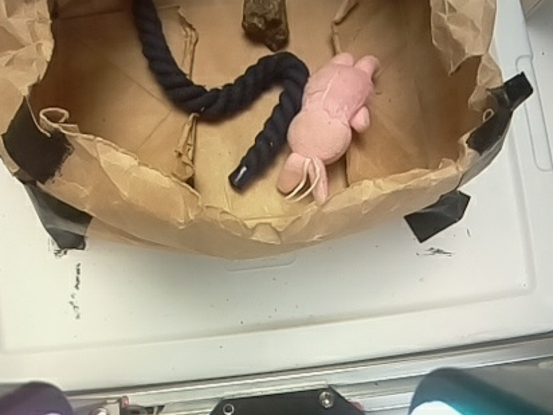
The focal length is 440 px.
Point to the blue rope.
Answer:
[226, 91]

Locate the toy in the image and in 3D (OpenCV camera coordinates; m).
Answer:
(330, 114), at (0.032, -0.054, 0.268)

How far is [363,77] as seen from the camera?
274 mm

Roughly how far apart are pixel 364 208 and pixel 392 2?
20.5 centimetres

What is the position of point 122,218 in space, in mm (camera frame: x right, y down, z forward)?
(-61, 4, 172)

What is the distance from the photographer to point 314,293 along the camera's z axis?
0.931ft

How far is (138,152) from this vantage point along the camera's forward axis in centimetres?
28.9

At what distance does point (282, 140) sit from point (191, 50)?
0.296 feet

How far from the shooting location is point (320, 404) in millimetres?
255

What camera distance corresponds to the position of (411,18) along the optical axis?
31.1 cm

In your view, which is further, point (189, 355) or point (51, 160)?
point (189, 355)

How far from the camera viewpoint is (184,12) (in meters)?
0.31

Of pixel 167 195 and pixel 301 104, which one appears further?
pixel 301 104

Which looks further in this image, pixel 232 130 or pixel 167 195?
pixel 232 130

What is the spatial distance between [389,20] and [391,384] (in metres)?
0.24

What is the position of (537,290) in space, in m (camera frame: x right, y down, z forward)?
(0.172, 0.054, 0.295)

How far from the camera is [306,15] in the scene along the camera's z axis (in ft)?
1.04

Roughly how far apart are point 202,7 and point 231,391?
0.26m

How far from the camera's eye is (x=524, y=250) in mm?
300
